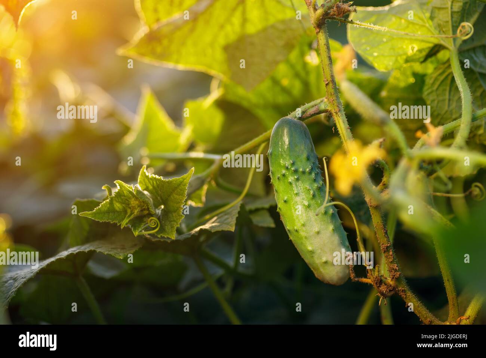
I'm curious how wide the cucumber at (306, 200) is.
3.1 centimeters or so.

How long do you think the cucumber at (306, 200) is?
Roughly 10.5 centimeters at its longest.

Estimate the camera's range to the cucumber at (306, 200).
Around 41.0 centimeters.

